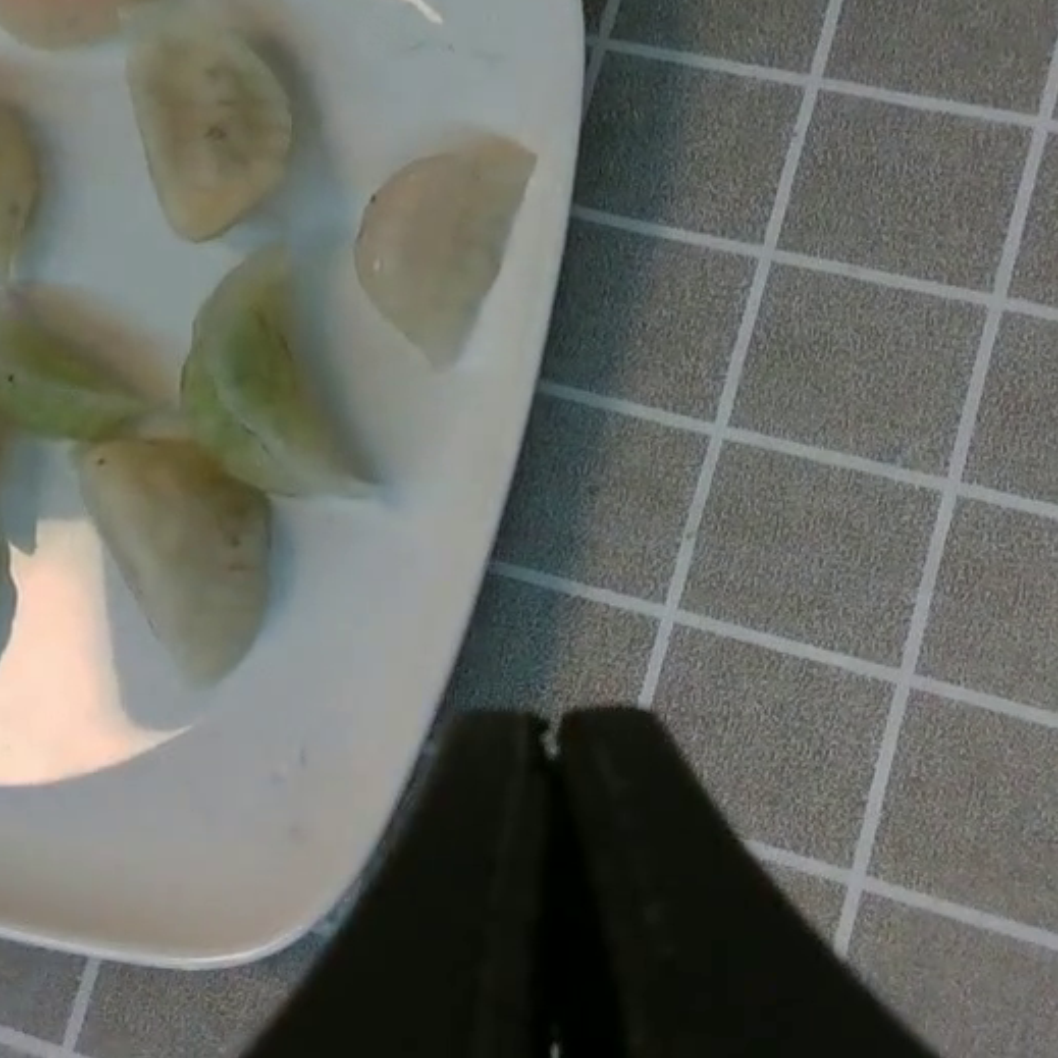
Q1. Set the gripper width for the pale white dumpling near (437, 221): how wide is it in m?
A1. 0.029

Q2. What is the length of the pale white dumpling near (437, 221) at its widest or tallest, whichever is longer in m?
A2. 0.042

